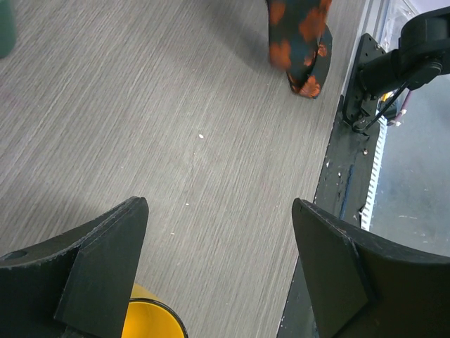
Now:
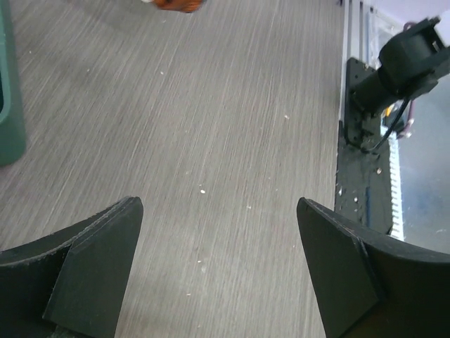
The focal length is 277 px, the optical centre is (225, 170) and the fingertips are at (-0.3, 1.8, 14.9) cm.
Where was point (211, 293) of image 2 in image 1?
[194, 236]
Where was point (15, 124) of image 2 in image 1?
[8, 8]
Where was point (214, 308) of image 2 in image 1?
[195, 250]
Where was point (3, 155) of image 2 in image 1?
out of view
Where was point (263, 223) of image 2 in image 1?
[253, 179]
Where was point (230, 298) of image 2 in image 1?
[211, 243]
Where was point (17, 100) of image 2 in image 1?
out of view
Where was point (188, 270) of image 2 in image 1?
[175, 211]
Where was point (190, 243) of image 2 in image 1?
[181, 184]
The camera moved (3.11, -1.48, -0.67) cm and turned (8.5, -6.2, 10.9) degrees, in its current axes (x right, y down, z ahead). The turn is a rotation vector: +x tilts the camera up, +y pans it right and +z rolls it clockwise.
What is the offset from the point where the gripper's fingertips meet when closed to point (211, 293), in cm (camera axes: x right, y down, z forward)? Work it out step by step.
Match in image 1: (194, 236)
Lens distortion: small
With the camera's turn undone = (194, 236) rotated by (-8.5, 6.2, -10.9) degrees = (241, 283)
Disparity in x = 241 - 211 = 30 px
Pixels from centre = 241 - 225 = 16 px
Depth = (focal length * move right - pixels from centre * move ahead) / disparity = (277 * 3.11 - 16 * (-0.67)) / 30 = (861.47 - (-10.72)) / 30 = 872.19 / 30 = 29.1 cm
Right of the camera = (x - centre x) * depth / focal length = (211 - 225) * 29.1 / 277 = -1.5 cm
Down from the camera = (y - centre y) * depth / focal length = (293 - 170) * 29.1 / 277 = 12.9 cm
Offset = (right, down, depth) - fingertips = (-1.5, 12.9, 29.1) - (-0.3, 1.8, 14.9) = (-1.2, 11.1, 14.2) cm
Would the fingertips close on that exact spot? no
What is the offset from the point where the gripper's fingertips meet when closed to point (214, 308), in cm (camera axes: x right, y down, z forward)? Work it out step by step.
Match in image 1: (195, 250)
Lens distortion: small
With the camera's turn undone = (195, 250) rotated by (-8.5, 6.2, -10.9) degrees = (245, 298)
Disparity in x = 245 - 214 = 31 px
Pixels from centre = 245 - 225 = 20 px
Depth = (focal length * move right - pixels from centre * move ahead) / disparity = (277 * 3.11 - 20 * (-0.67)) / 31 = (861.47 - (-13.4)) / 31 = 874.87 / 31 = 28.2 cm
Right of the camera: about -1.1 cm
Down from the camera: about 14.2 cm
Offset = (right, down, depth) - fingertips = (-1.1, 14.2, 28.2) - (-0.3, 1.8, 14.9) = (-0.8, 12.4, 13.3) cm
Would the fingertips close on that exact spot? no
